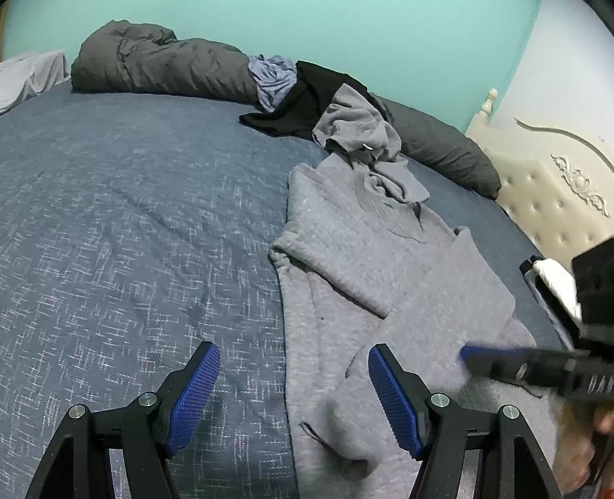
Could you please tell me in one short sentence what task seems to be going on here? A grey garment on a bed seems to be being folded or tidied.
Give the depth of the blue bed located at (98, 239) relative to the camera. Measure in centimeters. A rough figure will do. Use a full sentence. From the lens, the blue bed located at (98, 239) is about 20 centimeters away.
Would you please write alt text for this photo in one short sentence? Black grippers with blue pads reach over a grey garment lying on a blue bedspread.
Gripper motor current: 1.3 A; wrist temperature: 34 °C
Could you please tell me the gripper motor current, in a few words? 1.3 A
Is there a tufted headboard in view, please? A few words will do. Yes, there is.
